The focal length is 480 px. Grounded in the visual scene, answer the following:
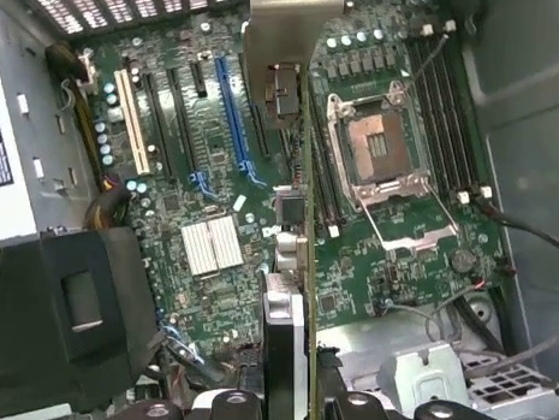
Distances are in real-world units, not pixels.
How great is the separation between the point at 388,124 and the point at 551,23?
13.6cm

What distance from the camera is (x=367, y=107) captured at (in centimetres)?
41.2

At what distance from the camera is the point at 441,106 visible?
0.419m

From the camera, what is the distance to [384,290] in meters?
0.413

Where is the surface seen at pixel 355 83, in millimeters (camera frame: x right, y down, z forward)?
(65, -108, 412)

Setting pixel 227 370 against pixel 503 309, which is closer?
pixel 227 370

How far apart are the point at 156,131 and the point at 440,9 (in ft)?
0.880

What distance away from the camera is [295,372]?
0.132 m

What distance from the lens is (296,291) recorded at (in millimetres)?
144

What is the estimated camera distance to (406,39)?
41.4cm

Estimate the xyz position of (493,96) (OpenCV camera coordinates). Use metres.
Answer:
(0.176, -0.093, 0.397)

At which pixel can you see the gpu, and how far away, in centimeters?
(285, 326), 13.3 centimeters

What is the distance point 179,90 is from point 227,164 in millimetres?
74

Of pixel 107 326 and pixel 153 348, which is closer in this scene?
pixel 107 326

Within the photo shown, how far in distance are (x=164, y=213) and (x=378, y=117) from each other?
200mm

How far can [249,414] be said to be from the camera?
0.327 ft

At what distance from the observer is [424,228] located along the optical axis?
417 millimetres
